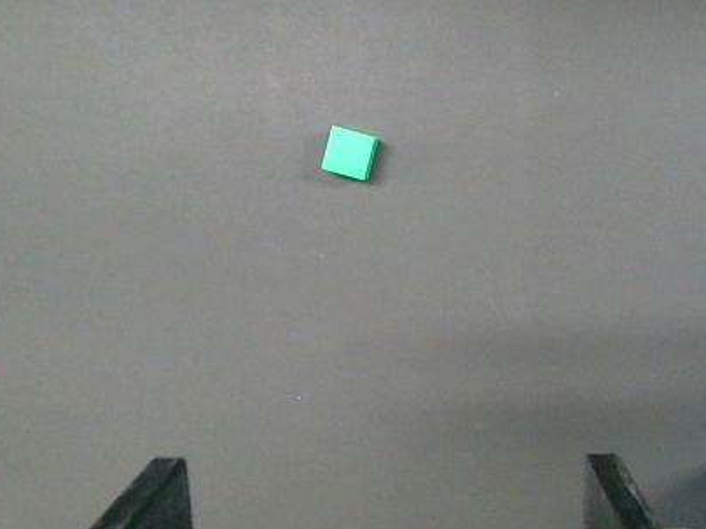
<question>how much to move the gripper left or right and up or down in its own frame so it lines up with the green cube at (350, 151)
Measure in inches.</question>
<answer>left: 2.2 in and up: 4.1 in</answer>
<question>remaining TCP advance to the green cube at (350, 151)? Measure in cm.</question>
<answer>38.4 cm</answer>
